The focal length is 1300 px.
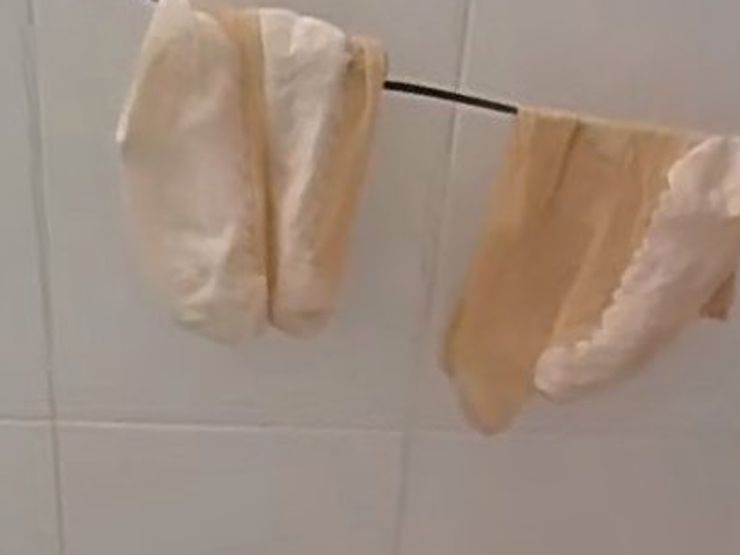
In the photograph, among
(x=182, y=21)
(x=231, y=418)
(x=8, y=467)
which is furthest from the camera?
(x=8, y=467)

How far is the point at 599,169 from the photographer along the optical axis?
57.8 centimetres

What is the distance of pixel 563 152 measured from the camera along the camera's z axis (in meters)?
0.572

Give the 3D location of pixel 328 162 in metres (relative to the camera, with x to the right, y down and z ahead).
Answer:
(-0.017, -0.049, 0.549)

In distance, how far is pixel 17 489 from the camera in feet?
2.884

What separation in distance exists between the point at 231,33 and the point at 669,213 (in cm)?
21.1

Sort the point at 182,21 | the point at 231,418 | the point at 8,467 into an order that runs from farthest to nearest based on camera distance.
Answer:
the point at 8,467, the point at 231,418, the point at 182,21

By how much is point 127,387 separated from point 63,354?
0.137 ft

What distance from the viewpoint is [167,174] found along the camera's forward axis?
1.814 feet

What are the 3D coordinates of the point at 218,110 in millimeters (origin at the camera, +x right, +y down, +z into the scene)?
(-62, -68, 532)

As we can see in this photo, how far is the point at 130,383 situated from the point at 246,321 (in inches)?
7.15

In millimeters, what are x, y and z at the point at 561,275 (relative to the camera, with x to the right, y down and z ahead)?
(88, -1, 597)

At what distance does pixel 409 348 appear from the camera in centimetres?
74.1

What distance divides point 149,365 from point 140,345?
0.045 ft

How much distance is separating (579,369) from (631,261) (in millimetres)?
56

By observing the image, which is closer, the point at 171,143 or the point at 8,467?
the point at 171,143

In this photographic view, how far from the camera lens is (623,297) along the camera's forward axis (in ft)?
1.970

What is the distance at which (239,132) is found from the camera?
53.6 centimetres

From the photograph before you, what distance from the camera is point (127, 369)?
72.7 centimetres

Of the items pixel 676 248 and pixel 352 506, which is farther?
pixel 352 506

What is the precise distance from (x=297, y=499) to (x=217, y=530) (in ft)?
0.179

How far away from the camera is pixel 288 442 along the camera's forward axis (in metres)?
0.768

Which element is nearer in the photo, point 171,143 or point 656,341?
point 171,143
